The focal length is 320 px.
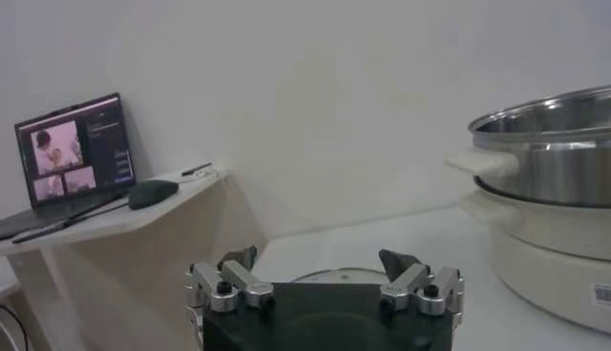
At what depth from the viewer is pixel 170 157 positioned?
835 mm

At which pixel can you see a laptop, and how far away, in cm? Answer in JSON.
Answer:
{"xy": [77, 153], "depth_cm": 85.2}

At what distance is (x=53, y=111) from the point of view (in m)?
0.874

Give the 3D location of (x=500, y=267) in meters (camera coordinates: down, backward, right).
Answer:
(0.124, -0.425, 0.264)

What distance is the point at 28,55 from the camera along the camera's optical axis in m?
0.850

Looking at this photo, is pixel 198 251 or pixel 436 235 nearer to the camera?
pixel 436 235

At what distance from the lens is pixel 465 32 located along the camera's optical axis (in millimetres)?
646

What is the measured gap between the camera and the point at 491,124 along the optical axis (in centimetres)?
48.3

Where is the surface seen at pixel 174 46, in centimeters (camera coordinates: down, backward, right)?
(-32.2, -77.0, -32.8)

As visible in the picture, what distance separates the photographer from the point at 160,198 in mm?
577

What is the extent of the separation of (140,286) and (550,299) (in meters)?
1.001

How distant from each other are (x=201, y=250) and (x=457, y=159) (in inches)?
28.48

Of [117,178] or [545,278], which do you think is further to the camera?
[117,178]

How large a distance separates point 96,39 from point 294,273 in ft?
2.542

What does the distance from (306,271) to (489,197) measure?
368mm

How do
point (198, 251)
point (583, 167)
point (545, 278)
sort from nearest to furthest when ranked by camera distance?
1. point (583, 167)
2. point (545, 278)
3. point (198, 251)

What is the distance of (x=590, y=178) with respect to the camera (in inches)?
11.04

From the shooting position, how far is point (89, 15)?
31.27 inches
